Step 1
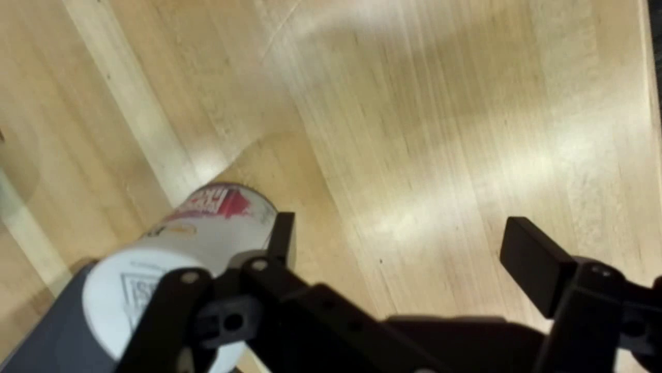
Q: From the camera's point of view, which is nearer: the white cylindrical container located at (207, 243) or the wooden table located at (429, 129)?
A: The white cylindrical container, I think.
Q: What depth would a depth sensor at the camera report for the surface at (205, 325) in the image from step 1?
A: Its depth is about 9.1 cm.
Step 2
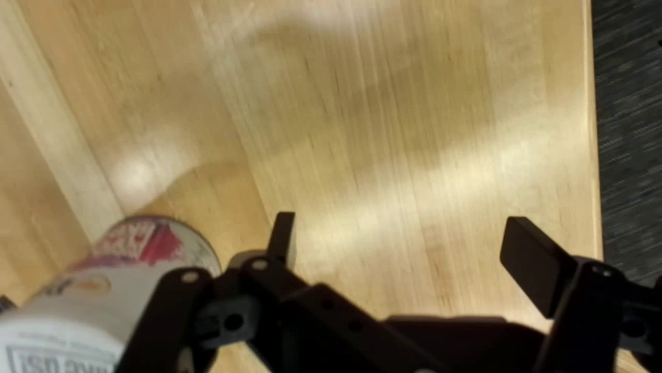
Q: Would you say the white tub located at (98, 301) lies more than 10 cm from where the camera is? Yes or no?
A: yes
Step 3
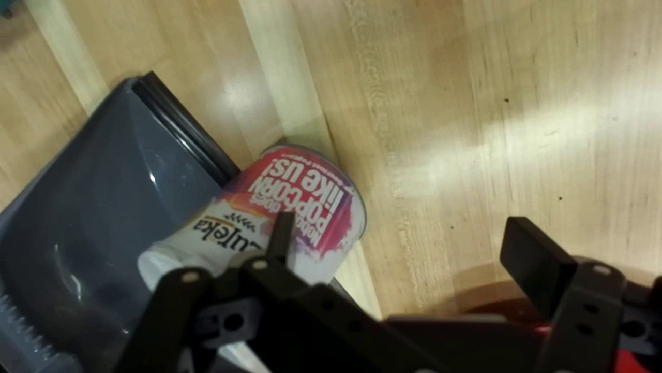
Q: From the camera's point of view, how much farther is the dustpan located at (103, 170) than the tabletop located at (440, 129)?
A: 6.3 cm behind.
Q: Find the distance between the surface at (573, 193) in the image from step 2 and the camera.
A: It's 20.8 cm away.
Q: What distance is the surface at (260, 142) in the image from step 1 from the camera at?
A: The depth is 23.0 cm.
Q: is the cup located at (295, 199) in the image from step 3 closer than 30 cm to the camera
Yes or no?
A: yes
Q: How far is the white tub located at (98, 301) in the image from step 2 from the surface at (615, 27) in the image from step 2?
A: Just about 139.2 cm.
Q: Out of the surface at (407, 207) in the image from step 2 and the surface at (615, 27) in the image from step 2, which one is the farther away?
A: The surface at (615, 27) in the image from step 2, it's more distant.
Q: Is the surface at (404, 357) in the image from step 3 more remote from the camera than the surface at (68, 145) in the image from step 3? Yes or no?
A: no
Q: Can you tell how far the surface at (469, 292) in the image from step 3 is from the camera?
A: Maybe 25.0 cm.
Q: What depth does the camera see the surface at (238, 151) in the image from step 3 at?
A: Roughly 23.9 cm from the viewpoint.
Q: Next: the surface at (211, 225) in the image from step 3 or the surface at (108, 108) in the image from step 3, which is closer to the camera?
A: the surface at (211, 225) in the image from step 3
